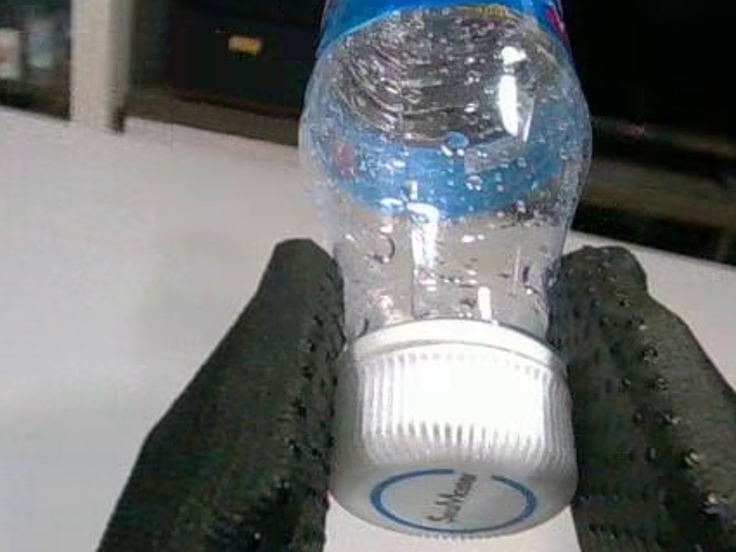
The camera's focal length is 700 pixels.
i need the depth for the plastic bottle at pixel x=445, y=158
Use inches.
4.0 inches
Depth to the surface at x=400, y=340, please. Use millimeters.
84 millimeters
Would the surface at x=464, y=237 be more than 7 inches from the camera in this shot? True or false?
false
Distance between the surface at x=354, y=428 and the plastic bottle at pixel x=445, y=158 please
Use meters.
0.042 meters
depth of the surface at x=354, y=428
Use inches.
3.2 inches
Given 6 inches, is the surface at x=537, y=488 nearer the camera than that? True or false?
true
